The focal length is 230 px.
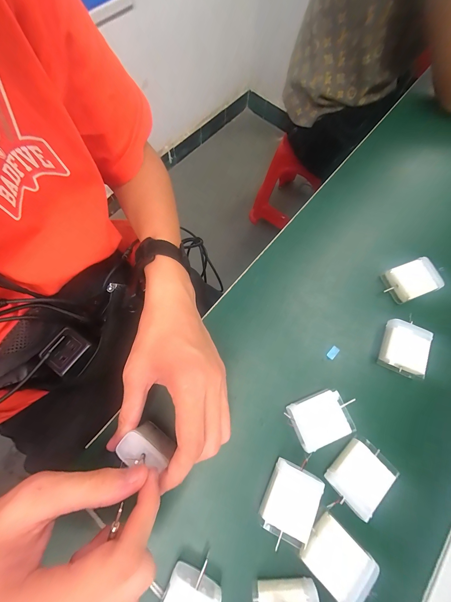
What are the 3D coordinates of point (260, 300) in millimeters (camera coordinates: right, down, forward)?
(41, -1, 275)

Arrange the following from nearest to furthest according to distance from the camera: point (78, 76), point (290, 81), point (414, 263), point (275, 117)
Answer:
point (78, 76) → point (414, 263) → point (290, 81) → point (275, 117)

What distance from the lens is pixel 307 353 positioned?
256 millimetres

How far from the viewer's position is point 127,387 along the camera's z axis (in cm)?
20.1

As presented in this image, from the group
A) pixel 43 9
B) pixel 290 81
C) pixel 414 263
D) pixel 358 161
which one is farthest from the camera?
pixel 290 81

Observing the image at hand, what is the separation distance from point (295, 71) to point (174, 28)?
1.858ft

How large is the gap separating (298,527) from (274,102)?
1.591m

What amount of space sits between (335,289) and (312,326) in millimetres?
55

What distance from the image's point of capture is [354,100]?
0.562 metres

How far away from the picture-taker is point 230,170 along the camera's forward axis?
1.258m

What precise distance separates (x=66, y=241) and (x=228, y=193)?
1.144 meters

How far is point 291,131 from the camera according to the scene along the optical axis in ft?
2.299

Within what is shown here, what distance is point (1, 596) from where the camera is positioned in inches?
4.24

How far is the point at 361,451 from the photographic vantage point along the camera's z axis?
21.3cm

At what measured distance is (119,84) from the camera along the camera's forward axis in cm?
25.7

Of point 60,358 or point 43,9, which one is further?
point 60,358

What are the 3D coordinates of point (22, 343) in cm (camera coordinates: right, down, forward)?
(-25.0, 5.2, 28.9)

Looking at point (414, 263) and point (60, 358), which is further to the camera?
point (60, 358)

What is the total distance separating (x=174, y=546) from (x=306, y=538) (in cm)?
11.0

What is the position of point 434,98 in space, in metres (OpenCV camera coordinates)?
(0.319, -0.308, 0.358)

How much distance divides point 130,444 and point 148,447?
1.4cm

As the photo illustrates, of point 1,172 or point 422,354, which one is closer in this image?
point 1,172

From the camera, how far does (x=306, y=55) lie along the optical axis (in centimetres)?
56.2
